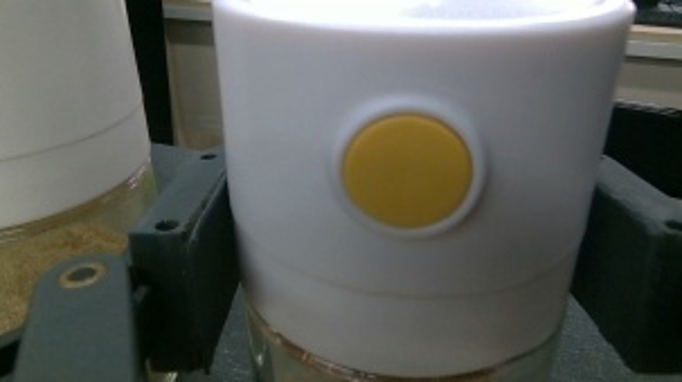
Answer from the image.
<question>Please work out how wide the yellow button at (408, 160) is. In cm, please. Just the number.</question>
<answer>1.5</answer>
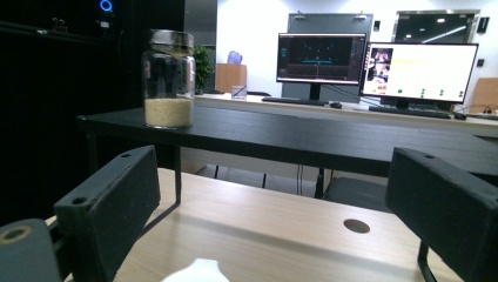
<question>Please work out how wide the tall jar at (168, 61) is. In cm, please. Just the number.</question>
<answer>5.7</answer>
